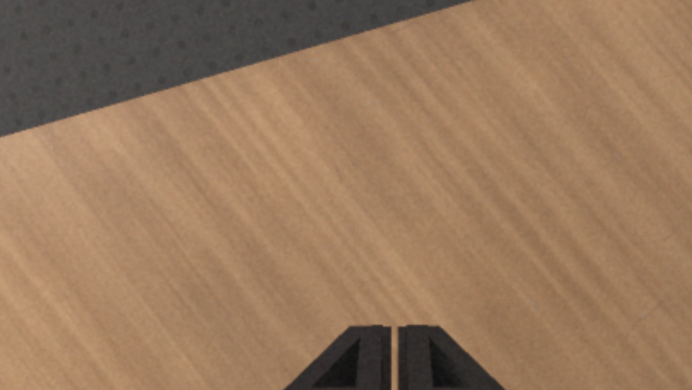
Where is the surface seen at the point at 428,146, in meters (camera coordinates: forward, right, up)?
(0.230, 0.025, 0.014)

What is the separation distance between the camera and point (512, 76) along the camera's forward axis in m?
0.224

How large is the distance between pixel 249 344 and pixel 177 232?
0.042 metres

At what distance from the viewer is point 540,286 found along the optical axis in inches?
8.67

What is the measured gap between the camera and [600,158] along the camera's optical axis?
21.7cm

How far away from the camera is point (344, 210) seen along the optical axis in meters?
0.236

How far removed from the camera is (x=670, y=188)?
0.211m

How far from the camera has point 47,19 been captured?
0.263 m

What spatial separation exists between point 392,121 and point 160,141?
7.6cm

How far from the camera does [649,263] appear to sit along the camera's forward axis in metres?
0.212

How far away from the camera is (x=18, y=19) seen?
0.266m

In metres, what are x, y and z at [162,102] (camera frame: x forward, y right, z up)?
(0.253, -0.058, 0.029)

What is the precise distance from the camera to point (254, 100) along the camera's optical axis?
0.802 feet

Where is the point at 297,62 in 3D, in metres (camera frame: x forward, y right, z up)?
(0.241, -0.015, 0.040)
